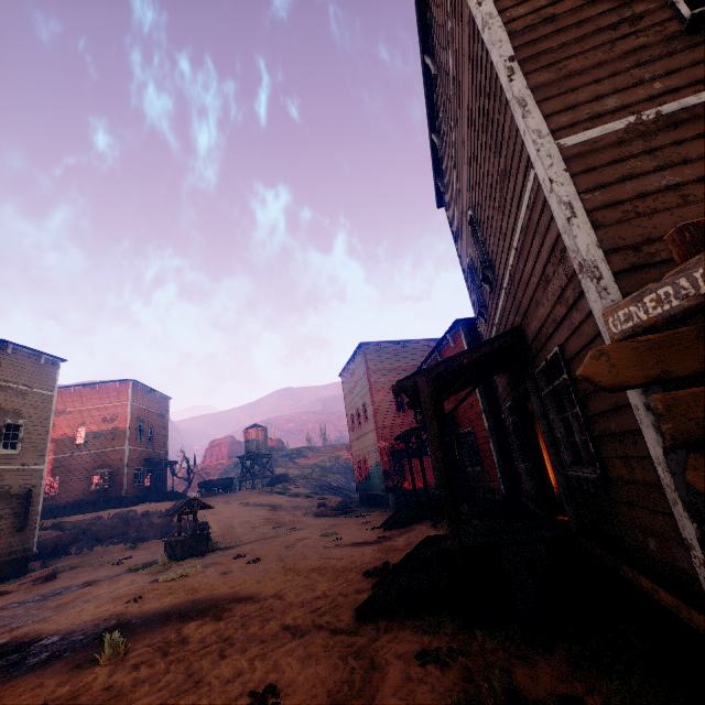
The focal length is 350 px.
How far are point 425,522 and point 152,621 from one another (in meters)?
8.97

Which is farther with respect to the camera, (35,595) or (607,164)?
(35,595)

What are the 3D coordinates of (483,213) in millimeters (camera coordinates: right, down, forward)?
(2484, -2651, 6707)

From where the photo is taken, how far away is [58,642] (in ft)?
22.8

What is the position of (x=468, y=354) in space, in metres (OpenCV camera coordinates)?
(2.02, 0.03, 6.12)

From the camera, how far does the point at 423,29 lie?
7.64m

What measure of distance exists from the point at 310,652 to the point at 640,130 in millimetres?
7338

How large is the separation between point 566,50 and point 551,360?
349 cm

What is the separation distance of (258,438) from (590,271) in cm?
3796

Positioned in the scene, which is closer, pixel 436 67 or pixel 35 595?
pixel 436 67

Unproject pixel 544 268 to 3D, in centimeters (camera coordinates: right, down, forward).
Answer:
(225, -99, 413)

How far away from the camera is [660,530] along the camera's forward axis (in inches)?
113

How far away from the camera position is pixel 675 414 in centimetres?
178

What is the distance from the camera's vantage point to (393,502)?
21.1m

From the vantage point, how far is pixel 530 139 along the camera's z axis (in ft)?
11.8

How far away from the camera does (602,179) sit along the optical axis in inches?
129

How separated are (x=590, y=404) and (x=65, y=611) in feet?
41.9

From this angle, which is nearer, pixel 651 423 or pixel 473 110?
pixel 651 423

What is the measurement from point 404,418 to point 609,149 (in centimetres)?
2190

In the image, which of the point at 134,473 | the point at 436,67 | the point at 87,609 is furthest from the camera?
the point at 134,473

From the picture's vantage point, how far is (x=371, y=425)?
24.5 m

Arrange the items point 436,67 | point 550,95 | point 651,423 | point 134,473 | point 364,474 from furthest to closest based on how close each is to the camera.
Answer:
1. point 134,473
2. point 364,474
3. point 436,67
4. point 550,95
5. point 651,423

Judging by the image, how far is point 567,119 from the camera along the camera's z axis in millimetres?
3531
